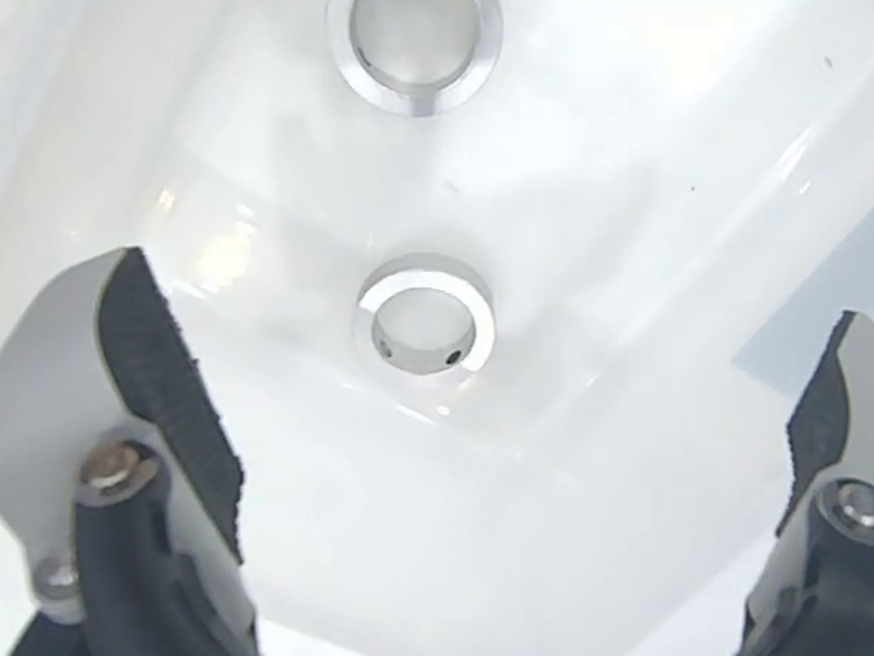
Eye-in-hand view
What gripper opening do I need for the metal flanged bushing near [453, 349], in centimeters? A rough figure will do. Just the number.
5
